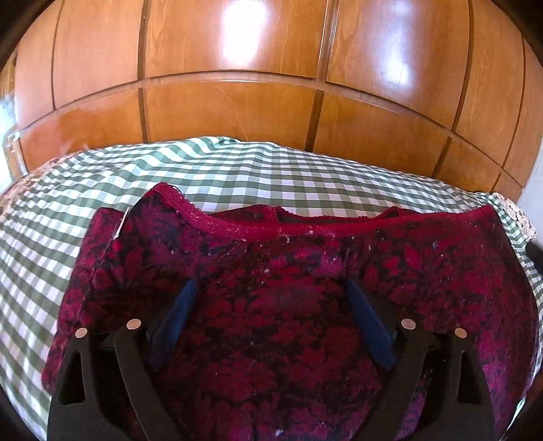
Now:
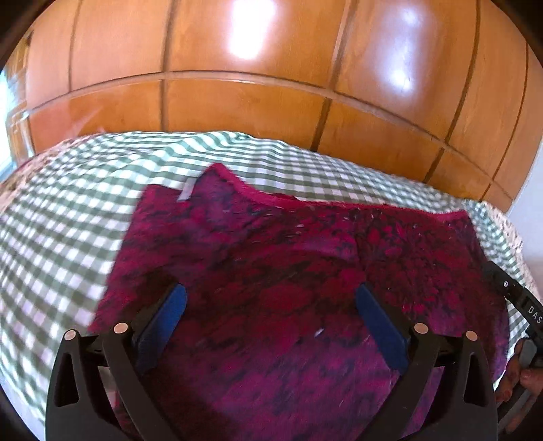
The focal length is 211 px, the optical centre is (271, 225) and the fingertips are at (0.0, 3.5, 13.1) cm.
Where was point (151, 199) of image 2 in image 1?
[99, 227]
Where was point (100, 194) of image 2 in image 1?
[70, 217]
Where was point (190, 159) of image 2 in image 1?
[163, 172]
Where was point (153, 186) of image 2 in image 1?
[102, 211]
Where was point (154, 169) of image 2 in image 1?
[123, 186]
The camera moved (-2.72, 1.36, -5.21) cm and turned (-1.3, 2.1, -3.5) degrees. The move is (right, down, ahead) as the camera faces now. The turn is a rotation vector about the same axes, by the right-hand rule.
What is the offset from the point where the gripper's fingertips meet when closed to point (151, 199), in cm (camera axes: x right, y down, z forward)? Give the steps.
Match in image 1: (99, 227)
Lens distortion: too large to triangulate
Depth by eye ≈ 16.0 cm
Right of the camera ≈ -10.5 cm
Down from the camera ≈ -2.2 cm
Offset = (right, down, depth) - fingertips = (-10.5, -2.2, 16.0) - (0.0, 3.5, 13.1) = (-10.5, -5.7, 2.9) cm
Would closing now pinch that exact spot? no
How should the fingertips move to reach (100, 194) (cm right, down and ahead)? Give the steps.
Match in image 1: (70, 217)
Lens distortion: too large to triangulate
Depth by eye ≈ 22.0 cm
Right of the camera ≈ -24.1 cm
Down from the camera ≈ -4.5 cm
Offset = (right, down, depth) - fingertips = (-24.1, -4.5, 22.0) - (0.0, 3.5, 13.1) = (-24.1, -8.0, 8.9) cm
Would closing now pinch that exact spot? no
